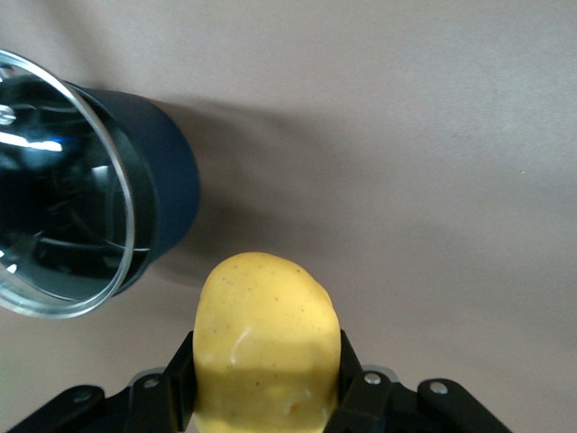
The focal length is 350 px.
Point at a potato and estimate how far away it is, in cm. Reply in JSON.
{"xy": [267, 334], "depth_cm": 12.8}
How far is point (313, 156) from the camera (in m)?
0.292
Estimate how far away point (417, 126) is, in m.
0.269
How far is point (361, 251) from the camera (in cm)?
30.7
